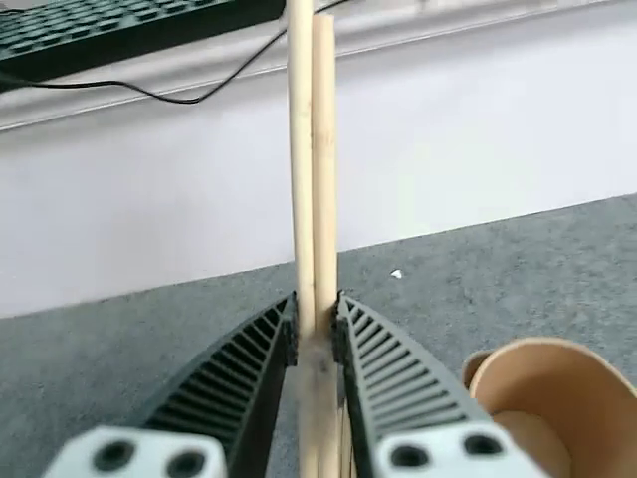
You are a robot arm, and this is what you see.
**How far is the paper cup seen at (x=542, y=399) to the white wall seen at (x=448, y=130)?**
Around 244 mm.

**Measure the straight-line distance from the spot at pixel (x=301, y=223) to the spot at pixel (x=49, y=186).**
Around 371 mm.

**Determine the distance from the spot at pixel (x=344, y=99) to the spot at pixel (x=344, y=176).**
Around 82 mm.

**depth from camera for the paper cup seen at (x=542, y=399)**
Around 251 mm.

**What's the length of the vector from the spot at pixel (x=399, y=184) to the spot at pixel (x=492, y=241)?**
Around 126 mm.

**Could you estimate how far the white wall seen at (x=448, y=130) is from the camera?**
Around 408 mm.

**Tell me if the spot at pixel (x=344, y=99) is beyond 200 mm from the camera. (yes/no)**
Yes.

